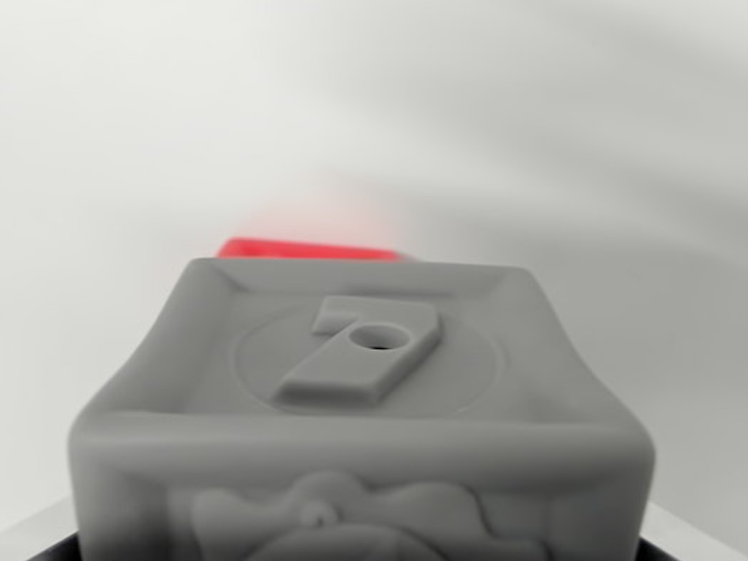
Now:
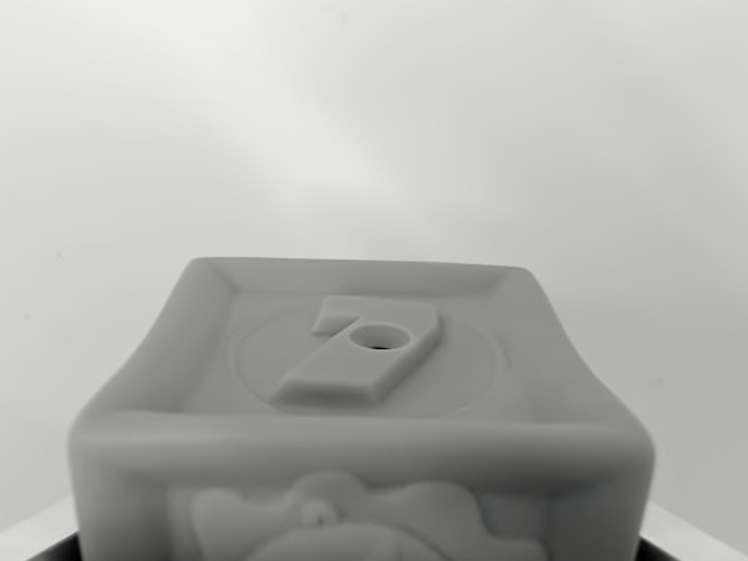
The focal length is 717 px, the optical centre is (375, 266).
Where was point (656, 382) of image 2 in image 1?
out of view
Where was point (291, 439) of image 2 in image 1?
moved
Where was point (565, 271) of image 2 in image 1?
out of view
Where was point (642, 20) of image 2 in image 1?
out of view
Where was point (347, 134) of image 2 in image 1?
out of view
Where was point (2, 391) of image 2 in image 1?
[411, 64]
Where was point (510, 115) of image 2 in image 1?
out of view
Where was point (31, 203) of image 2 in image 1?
out of view
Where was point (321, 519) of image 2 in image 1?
moved
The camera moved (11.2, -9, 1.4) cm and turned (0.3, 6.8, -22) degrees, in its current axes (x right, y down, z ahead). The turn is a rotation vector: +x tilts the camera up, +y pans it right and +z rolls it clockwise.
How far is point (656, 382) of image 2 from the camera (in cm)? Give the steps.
Match in image 1: out of view, so can't triangulate
Estimated depth ≈ 20.2 cm
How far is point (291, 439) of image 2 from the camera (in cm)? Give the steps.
Match in image 1: it moved, so can't triangulate
Estimated depth ≈ 6.9 cm
